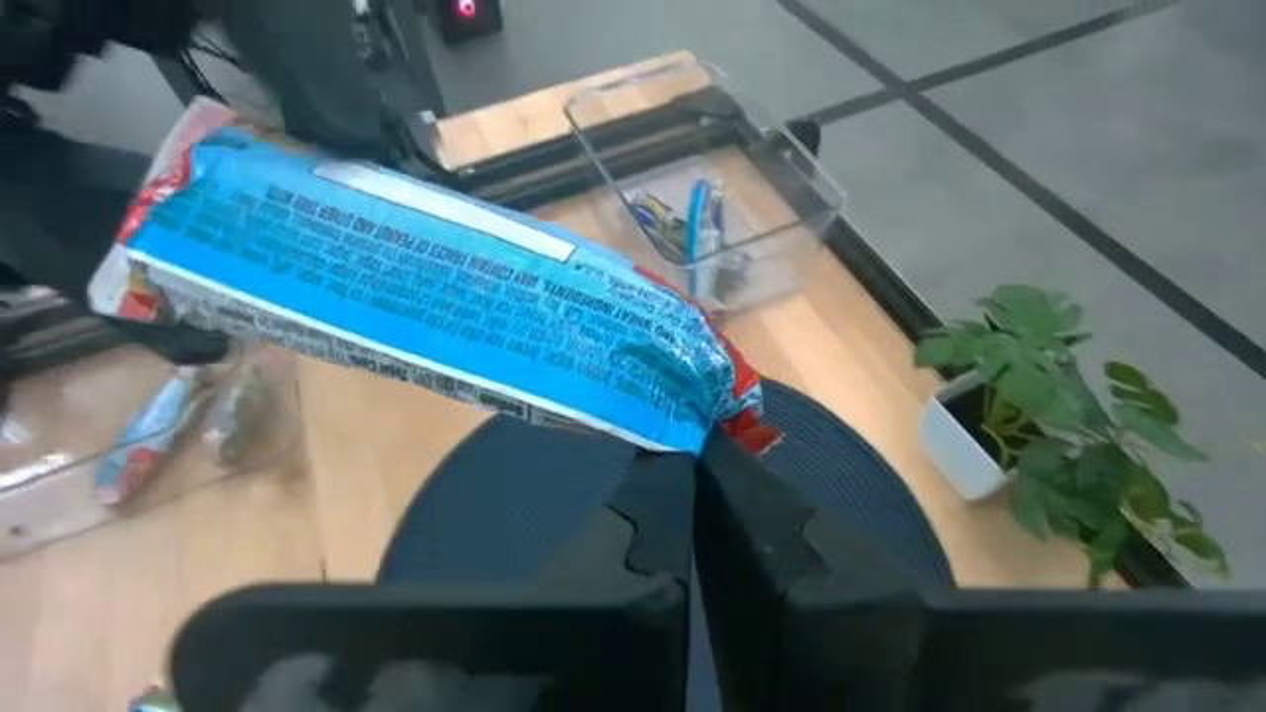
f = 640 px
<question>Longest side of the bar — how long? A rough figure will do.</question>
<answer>approximately 0.10 m</answer>
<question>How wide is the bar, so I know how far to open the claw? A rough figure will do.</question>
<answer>approximately 0.03 m</answer>
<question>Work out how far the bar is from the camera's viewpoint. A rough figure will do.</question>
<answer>approximately 0.10 m</answer>
